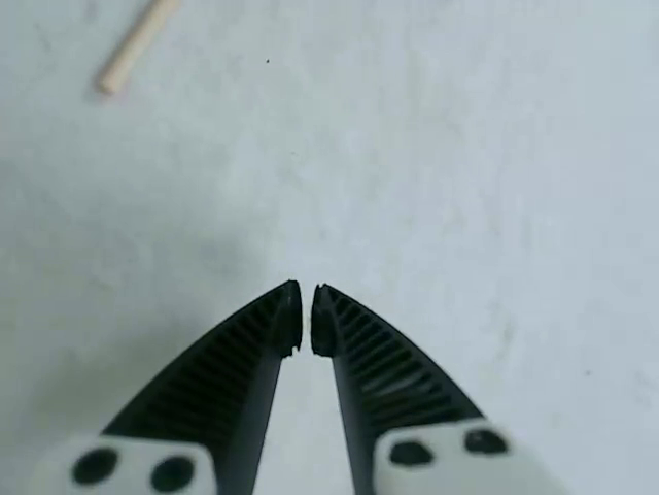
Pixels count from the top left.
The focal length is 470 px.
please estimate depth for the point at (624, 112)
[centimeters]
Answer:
26.5 cm.
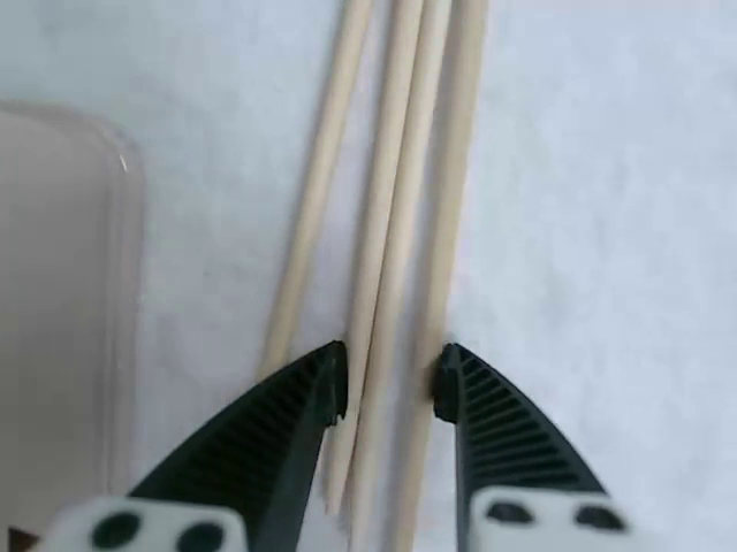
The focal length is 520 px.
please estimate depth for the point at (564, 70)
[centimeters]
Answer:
12.9 cm.
